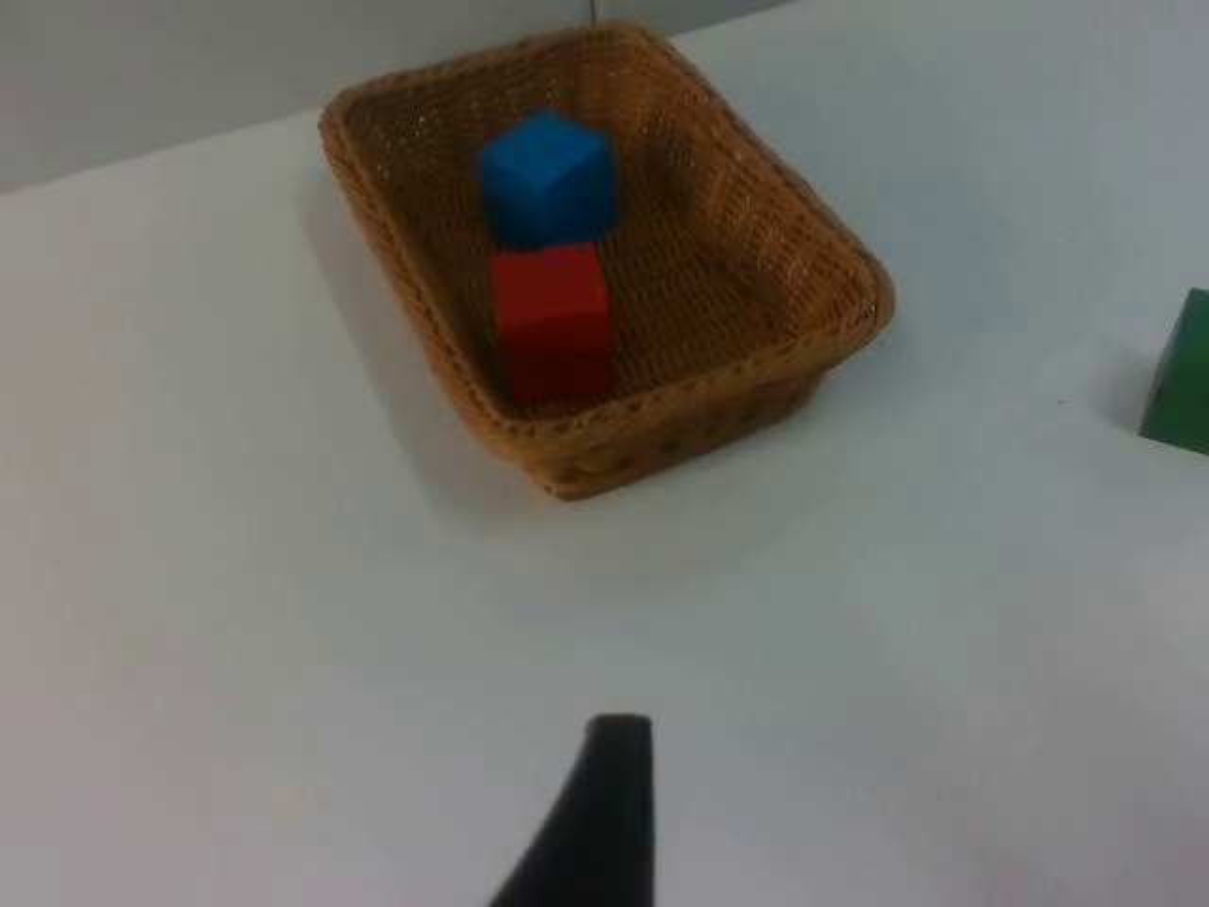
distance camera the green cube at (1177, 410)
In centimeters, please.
50.7 centimeters
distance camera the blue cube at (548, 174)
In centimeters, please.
57.1 centimeters
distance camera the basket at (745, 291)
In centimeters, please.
58.2 centimeters
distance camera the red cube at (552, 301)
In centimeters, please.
50.9 centimeters
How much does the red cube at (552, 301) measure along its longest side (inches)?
2.7 inches
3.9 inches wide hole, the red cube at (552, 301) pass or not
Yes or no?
yes
